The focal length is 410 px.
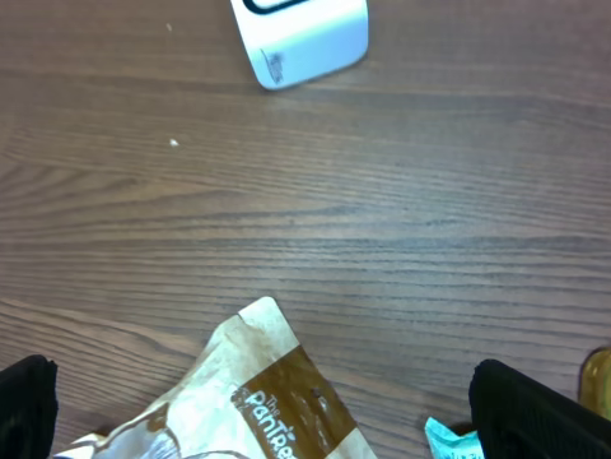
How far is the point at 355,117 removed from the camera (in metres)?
0.330

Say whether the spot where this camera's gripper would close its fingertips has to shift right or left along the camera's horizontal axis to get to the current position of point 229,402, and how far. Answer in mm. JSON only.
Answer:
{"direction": "left", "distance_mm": 44}

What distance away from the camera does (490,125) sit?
1.043 ft

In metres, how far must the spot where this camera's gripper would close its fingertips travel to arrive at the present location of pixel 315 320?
0.217

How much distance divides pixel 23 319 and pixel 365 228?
297 millimetres

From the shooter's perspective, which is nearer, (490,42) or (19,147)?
(490,42)

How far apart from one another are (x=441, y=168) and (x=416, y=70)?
8.2 centimetres

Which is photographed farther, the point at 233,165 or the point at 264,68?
the point at 233,165

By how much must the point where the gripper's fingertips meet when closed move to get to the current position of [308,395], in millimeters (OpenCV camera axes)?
(9, 82, 196)

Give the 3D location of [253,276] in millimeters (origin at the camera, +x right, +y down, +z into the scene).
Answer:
(-41, 36, 319)

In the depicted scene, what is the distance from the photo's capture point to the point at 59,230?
1.122 feet

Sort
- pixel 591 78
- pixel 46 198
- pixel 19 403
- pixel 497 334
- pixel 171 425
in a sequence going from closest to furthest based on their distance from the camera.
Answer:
pixel 19 403
pixel 171 425
pixel 497 334
pixel 591 78
pixel 46 198

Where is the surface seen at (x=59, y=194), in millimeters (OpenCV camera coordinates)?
(-218, -31, 347)

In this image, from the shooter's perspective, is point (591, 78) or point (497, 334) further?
point (591, 78)

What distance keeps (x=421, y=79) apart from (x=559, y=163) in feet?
0.382

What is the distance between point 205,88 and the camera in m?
0.347

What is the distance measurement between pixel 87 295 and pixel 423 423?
0.910 feet

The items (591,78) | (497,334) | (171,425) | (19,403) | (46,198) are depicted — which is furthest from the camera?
(46,198)

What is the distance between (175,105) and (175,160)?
4.9 centimetres

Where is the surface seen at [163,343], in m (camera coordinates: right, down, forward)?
(-0.112, 0.090, 0.318)

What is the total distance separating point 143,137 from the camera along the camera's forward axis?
0.347 m

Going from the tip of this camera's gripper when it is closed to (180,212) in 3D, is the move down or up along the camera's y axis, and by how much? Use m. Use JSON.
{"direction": "up", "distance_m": 0.049}

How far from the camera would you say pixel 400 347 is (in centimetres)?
30.0

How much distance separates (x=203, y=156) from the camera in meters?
0.338

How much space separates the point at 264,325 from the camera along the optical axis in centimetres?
30.2

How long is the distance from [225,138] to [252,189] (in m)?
0.050

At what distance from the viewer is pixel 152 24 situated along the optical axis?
36.2cm
